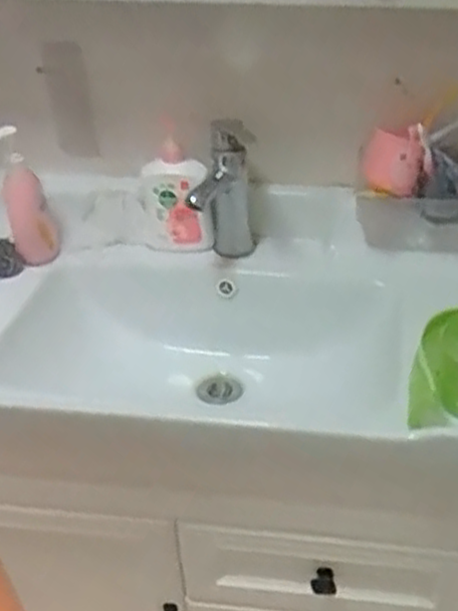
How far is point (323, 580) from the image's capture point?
88.8cm

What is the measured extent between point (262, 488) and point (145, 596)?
0.845ft

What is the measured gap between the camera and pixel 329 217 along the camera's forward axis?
1038 millimetres

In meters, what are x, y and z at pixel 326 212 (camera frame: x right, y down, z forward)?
(0.133, -0.125, 1.038)

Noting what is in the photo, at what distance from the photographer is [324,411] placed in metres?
1.01

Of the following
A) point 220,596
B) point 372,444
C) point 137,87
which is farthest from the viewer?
point 137,87

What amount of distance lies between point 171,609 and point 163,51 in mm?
712

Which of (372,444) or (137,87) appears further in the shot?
(137,87)

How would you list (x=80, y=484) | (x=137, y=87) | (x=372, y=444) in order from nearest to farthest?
(x=372, y=444) < (x=80, y=484) < (x=137, y=87)

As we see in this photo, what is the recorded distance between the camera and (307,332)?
104.7cm

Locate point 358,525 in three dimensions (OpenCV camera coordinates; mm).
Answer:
(143, 243, 831)

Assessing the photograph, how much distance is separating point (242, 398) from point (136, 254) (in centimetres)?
26.0

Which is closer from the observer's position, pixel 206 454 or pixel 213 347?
pixel 206 454

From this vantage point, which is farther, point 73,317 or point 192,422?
point 73,317

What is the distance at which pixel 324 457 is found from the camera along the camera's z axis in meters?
0.77

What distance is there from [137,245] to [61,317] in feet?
0.48

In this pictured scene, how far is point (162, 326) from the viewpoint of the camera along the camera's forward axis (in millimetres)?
1088

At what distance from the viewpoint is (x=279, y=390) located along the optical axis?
1.04 metres

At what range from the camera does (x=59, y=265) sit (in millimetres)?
1126

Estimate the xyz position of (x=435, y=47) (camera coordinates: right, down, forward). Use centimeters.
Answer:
(23.3, -29.1, 86.8)

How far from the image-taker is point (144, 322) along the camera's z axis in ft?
3.60

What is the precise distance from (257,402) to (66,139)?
461 millimetres

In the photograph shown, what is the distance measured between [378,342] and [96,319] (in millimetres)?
393
